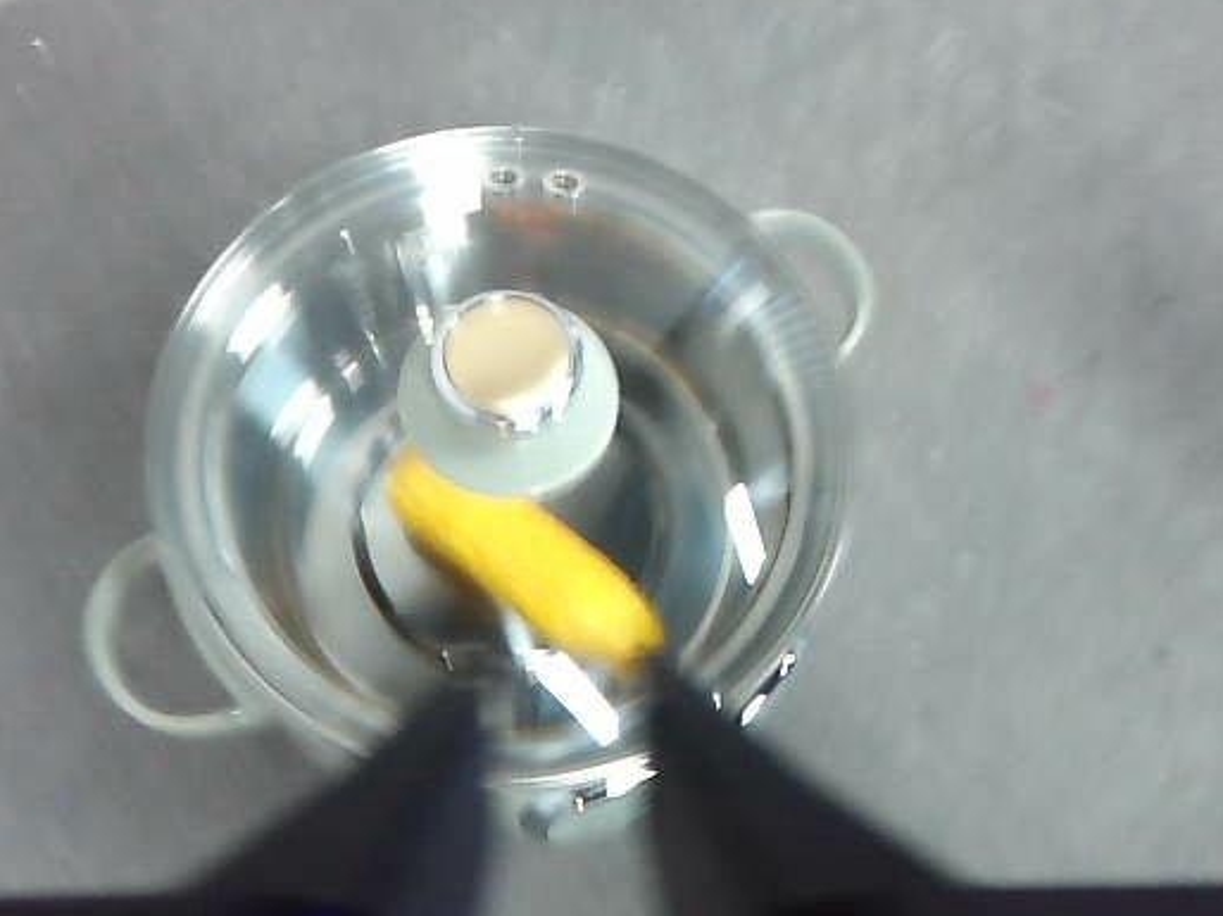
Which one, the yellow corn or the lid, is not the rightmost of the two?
the lid

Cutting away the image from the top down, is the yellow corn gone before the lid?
no

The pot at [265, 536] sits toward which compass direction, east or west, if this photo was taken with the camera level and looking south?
east

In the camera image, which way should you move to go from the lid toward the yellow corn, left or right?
right

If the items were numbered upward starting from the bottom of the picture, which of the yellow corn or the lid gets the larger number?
the lid

